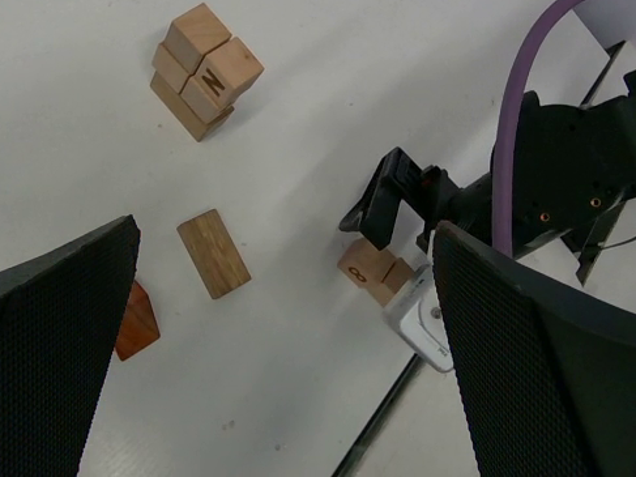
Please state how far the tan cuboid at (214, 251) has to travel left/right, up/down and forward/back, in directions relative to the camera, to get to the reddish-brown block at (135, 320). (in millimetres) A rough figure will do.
44 left, then 38 down, then 43 back
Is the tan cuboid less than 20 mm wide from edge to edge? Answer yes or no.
no
